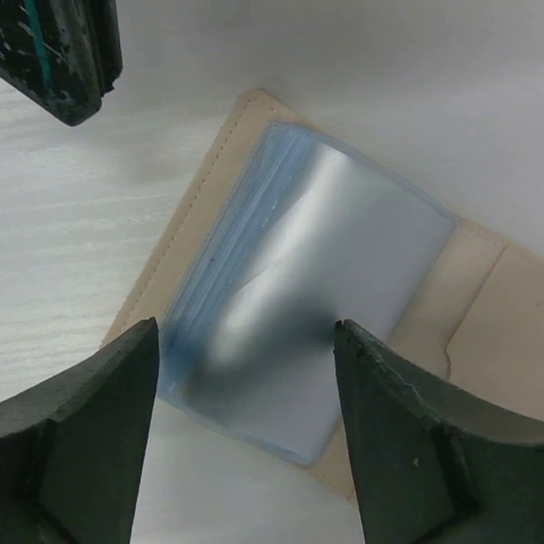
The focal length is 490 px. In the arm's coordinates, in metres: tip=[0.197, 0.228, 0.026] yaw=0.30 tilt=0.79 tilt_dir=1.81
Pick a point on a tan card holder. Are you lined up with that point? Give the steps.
Tan card holder: at (508, 328)
Spot straight below the gripper: (244, 324)
Error right in the picture ~ 0.094 m
Error up in the picture ~ -0.004 m
Picture right, in the arm's axes = (cos(yaw), sin(yaw)) = (cos(0.30), sin(0.30)) = (0.955, 0.296)
Picture up, in the arm's axes = (-sin(yaw), cos(yaw)) = (-0.296, 0.955)
Move = error right * picture right + error up * picture up = 0.094 * (0.955, 0.296) + (-0.004) * (-0.296, 0.955) = (0.091, 0.024) m
Target = tip + move = (0.197, 0.228) + (0.091, 0.024) = (0.288, 0.252) m
Distance to move = sqrt(0.091**2 + 0.024**2) = 0.094 m
Lined up (within 0.02 m)? 0.094 >= 0.02, so no
